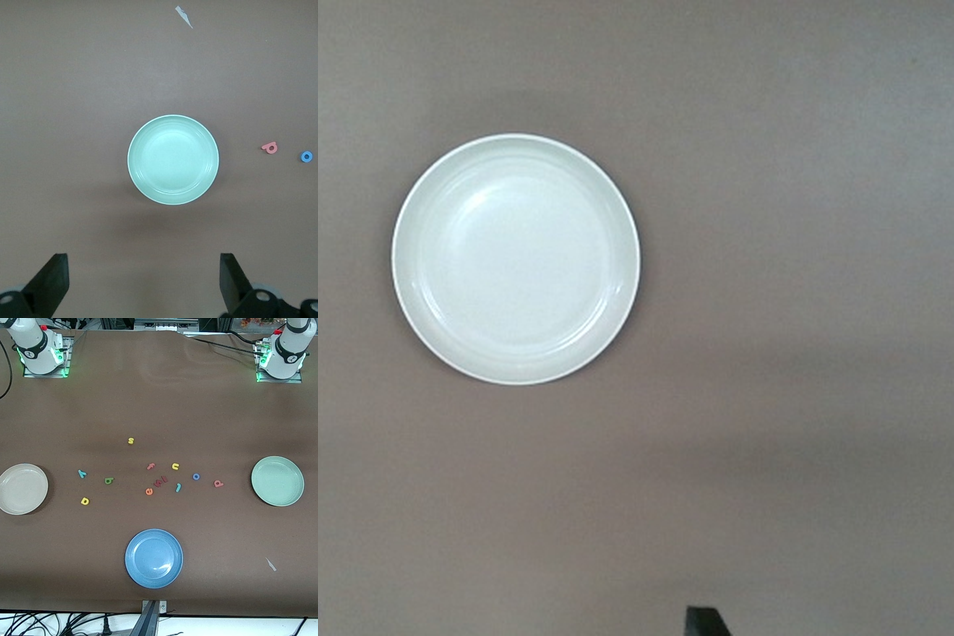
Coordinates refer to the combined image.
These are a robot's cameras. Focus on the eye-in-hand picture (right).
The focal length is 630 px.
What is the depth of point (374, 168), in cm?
50.4
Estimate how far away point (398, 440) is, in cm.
56.9
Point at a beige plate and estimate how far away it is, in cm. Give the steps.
Location: (517, 260)
Opposite edges: (516, 135), (516, 385)
Apparent size = 385 - 135 = 250 px
True size ≈ 19.9 cm
Distance = focal length * true size / apparent size = 630 * 19.9 / 250 = 50.1 cm
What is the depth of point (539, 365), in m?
0.54
